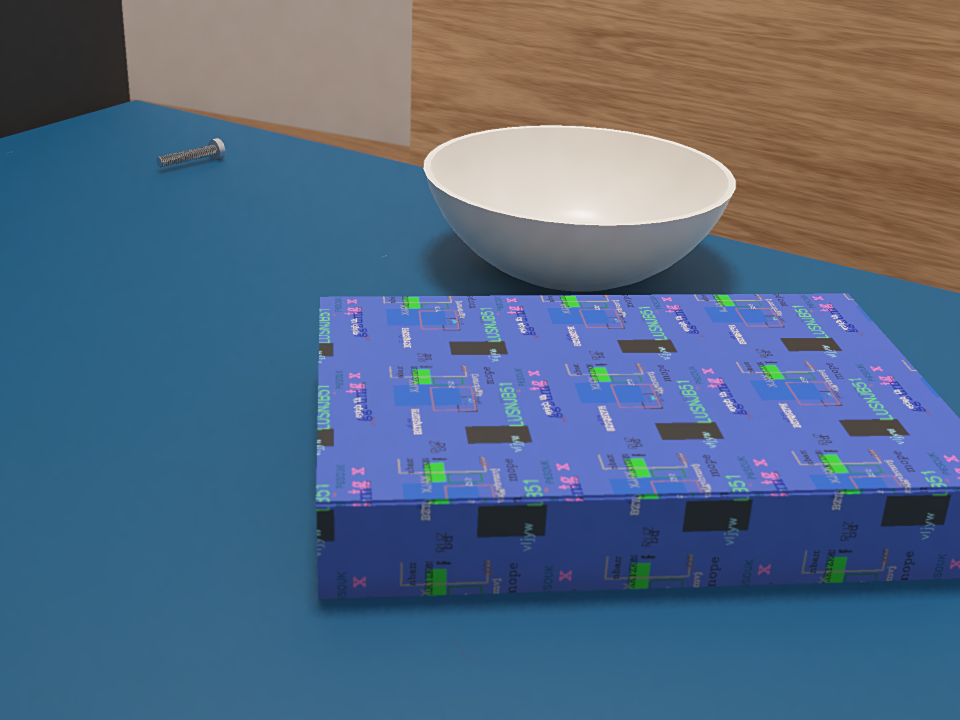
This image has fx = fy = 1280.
foreground pick, the bowl near <577, 192> vs the book near <624, 446>:
the book
the bowl near <577, 192> → the bolt near <194, 154> length:
22 cm
the bolt near <194, 154> camera distance:
69 cm
